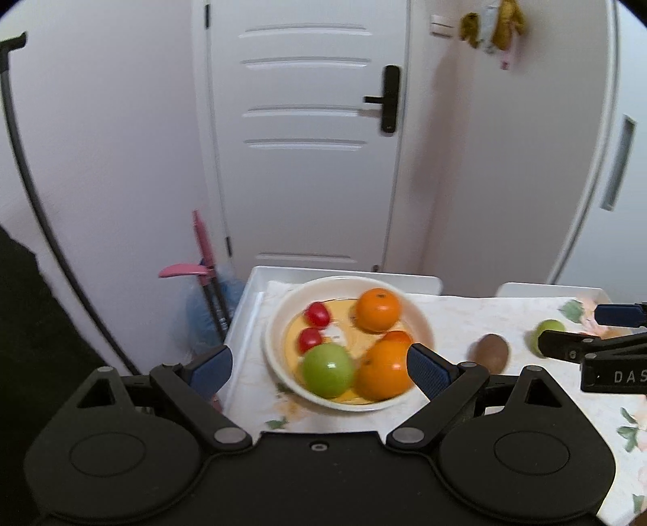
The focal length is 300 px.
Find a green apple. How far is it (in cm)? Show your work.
Location: (326, 366)
Edges: (319, 344), (337, 396)
Size in the image = √((337 − 319)² + (396 − 344)²) = 55 px
Physical size ≈ 5.3 cm
Depth = focal length × physical size ÷ size in the image = 300 × 5.3 ÷ 55 = 28.9 cm
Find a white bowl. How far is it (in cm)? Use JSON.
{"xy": [338, 287], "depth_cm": 41.1}
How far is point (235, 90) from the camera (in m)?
0.976
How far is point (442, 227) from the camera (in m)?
1.144
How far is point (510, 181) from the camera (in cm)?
62.2
